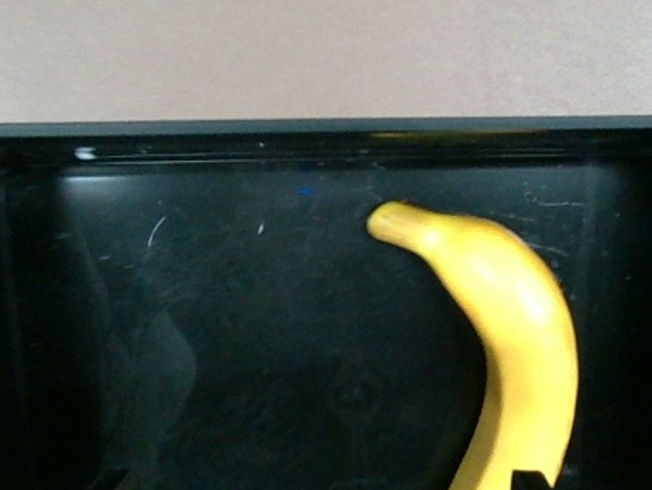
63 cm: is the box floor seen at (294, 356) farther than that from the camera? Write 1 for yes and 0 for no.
0
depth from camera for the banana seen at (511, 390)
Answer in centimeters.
25.0 cm
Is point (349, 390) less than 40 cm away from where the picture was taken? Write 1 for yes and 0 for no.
1
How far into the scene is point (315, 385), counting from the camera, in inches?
11.3 in
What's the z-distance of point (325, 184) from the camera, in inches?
10.8 in
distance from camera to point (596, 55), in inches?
10.6 in
